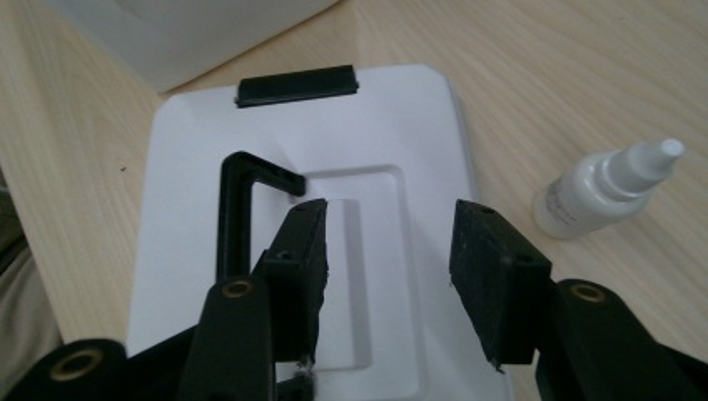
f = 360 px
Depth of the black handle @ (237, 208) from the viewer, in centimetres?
14.5
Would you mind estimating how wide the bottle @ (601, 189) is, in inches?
1.1
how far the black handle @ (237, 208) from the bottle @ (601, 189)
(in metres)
0.148
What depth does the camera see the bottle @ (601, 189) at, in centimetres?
14.7
